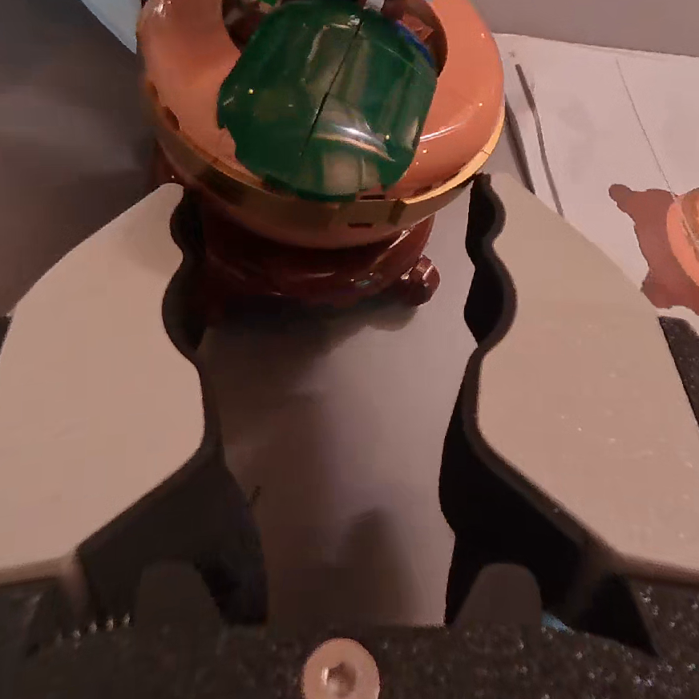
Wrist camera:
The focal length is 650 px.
**Question:** which of the spot at pixel (x=511, y=229) and the spot at pixel (x=406, y=418) does the camera see from farther away
**Answer:** the spot at pixel (x=406, y=418)

**Question:** How far back from the lens is the spot at pixel (x=527, y=408)?
**Answer:** 7.9cm

**Question:** does the spot at pixel (x=301, y=292) sit further than 30cm away from the lens
**Answer:** no

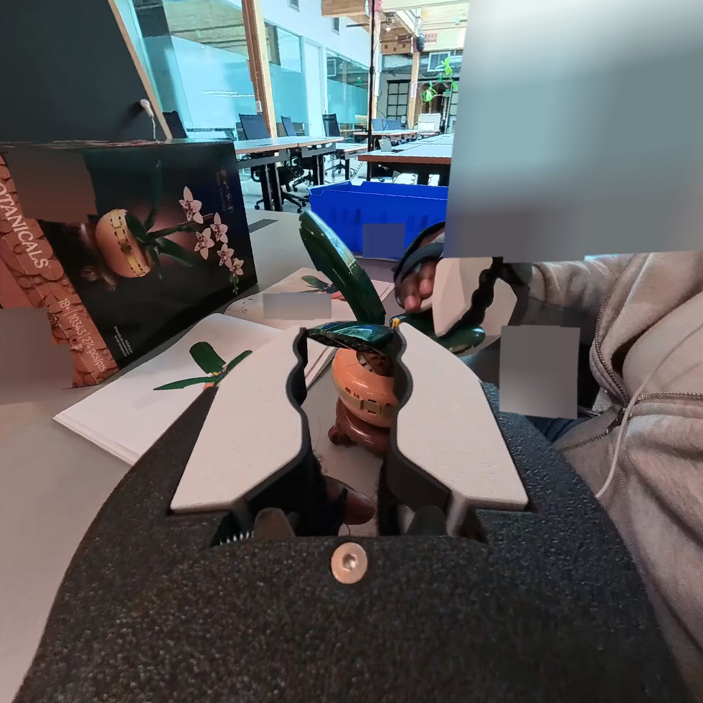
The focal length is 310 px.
**Question:** which of the lego plant model at (x=362, y=391) and the open instruction booklet at (x=174, y=387) does the camera see from farther away
**Answer:** the open instruction booklet

**Question:** How far back from the lens is the spot at pixel (x=300, y=206)?
**Answer:** 379.6cm

**Question:** does the blue bin at (x=380, y=205) sit further than 100cm away from the lens
**Answer:** no

